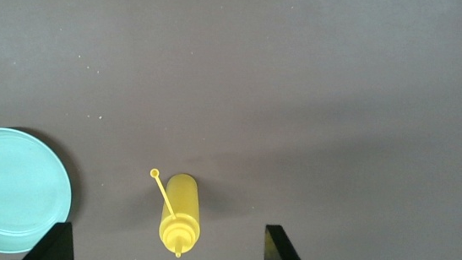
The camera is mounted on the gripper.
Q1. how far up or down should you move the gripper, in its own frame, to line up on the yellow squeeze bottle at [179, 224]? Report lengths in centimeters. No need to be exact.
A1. 9 cm down.

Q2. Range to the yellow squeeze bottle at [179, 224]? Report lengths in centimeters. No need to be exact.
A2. 37 cm.

